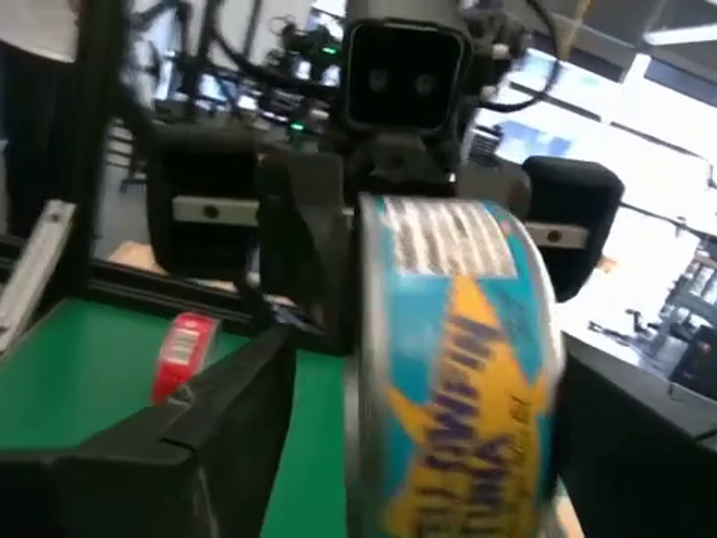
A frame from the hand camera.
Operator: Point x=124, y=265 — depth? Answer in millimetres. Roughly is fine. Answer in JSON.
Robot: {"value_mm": 602}
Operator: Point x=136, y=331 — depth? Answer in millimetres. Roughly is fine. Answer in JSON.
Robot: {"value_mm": 514}
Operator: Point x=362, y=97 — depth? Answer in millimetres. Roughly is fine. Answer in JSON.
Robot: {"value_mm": 197}
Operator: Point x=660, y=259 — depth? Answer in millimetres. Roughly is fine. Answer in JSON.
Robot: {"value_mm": 4130}
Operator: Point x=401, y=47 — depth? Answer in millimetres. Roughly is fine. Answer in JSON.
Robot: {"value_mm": 184}
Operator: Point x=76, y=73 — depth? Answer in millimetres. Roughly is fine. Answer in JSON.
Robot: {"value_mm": 460}
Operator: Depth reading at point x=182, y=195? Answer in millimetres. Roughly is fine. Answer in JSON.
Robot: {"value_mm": 189}
